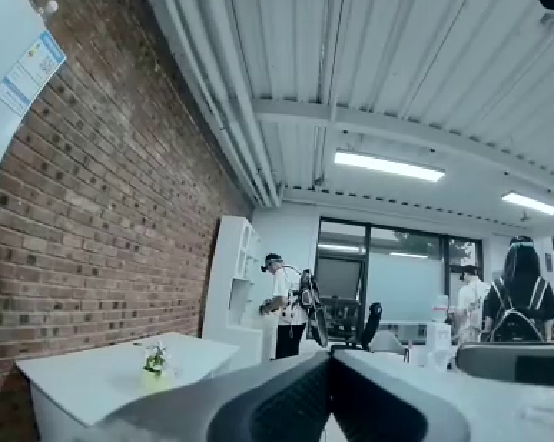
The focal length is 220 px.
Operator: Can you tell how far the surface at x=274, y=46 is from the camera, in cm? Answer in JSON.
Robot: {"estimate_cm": 146.3}
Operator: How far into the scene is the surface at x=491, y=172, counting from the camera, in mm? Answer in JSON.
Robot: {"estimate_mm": 1852}
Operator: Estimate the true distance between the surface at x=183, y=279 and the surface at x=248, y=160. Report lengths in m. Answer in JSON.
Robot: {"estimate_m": 1.373}
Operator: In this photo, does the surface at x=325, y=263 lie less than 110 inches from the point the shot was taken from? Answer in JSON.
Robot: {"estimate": false}
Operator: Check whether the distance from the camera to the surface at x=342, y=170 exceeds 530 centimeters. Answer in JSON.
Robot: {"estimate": false}
